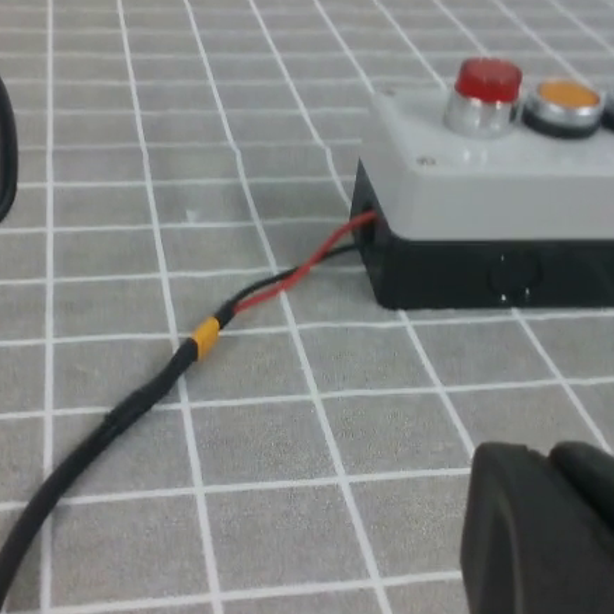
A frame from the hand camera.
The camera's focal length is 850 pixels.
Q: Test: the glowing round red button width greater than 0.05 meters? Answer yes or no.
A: no
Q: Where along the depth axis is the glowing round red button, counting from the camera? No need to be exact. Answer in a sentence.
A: As far as I can tell, the glowing round red button is 0.32 meters from the camera.
